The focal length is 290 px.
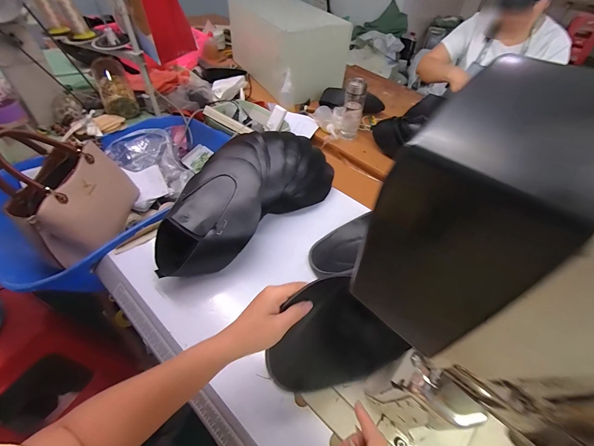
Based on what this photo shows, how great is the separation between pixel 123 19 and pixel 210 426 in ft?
3.37

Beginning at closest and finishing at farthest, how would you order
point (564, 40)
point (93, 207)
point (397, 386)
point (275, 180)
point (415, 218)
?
point (415, 218) < point (397, 386) < point (275, 180) < point (93, 207) < point (564, 40)

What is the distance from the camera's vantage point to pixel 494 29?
1.16 meters

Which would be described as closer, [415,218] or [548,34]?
[415,218]

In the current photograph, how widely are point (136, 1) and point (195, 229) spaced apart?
0.69 m

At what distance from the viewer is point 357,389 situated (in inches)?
16.35

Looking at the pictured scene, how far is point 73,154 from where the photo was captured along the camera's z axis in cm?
67.2

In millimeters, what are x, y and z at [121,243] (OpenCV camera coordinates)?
(-353, 42, 575)

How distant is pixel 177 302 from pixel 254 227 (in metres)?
0.20

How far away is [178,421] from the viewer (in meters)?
1.00

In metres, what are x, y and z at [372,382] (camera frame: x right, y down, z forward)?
(0.110, 0.231, 0.414)

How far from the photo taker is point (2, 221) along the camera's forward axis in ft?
2.26

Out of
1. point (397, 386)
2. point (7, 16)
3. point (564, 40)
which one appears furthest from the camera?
point (564, 40)

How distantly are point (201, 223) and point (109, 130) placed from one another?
643mm

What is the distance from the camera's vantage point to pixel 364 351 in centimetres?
42.2

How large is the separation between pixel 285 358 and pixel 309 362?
0.133ft

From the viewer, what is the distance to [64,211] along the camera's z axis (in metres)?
0.60

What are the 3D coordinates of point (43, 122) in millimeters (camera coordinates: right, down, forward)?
(-967, -383, 1088)

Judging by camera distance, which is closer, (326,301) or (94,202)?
(326,301)

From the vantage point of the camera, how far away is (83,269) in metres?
0.55

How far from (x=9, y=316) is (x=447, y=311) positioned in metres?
1.07

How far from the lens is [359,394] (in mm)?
412

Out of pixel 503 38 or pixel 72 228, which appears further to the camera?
pixel 503 38
